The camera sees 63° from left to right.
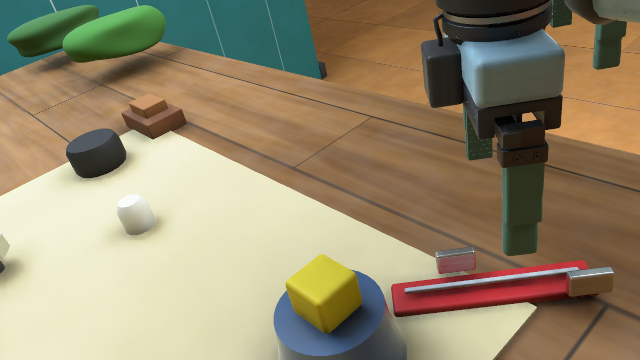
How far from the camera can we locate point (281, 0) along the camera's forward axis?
2.529 metres

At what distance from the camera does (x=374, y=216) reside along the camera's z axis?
478mm

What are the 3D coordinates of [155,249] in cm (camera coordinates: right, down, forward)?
(-15.7, 6.6, 50.1)

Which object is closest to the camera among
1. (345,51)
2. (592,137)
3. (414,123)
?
(414,123)

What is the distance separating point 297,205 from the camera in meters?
0.512

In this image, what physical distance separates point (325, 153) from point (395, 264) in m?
0.207

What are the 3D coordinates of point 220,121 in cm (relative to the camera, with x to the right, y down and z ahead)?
(-13.7, -8.1, 72.3)

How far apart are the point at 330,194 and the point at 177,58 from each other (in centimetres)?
61.7

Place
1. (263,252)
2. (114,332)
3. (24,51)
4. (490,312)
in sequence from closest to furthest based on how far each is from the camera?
(490,312) < (114,332) < (263,252) < (24,51)

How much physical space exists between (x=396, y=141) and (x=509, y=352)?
29.2cm

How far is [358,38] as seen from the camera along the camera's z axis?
330.8cm

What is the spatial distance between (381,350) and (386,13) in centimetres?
355.2

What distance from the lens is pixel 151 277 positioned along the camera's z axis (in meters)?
0.467

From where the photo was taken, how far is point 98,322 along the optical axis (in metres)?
0.432

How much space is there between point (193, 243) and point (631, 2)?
39.9cm

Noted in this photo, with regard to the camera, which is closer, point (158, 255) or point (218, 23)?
point (158, 255)

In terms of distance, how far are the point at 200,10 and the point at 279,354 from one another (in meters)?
2.162

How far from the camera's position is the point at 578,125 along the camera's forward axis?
1.979 m

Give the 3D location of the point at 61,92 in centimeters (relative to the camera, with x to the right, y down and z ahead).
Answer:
(-48.5, -16.4, 98.3)

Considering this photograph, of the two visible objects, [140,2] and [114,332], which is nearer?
[114,332]

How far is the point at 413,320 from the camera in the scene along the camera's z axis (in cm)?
36.7

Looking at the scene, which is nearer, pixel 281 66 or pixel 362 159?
pixel 362 159

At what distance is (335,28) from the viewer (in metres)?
3.574
